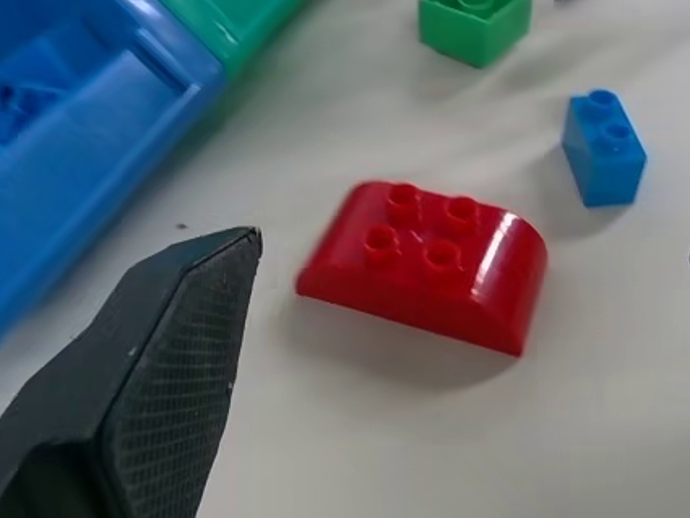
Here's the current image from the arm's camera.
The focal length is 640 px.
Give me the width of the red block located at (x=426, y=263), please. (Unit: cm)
Something like 3.4 centimetres.

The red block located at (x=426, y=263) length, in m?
0.056 metres or so.

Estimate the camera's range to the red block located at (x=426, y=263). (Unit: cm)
Roughly 15.1 centimetres from the viewpoint.

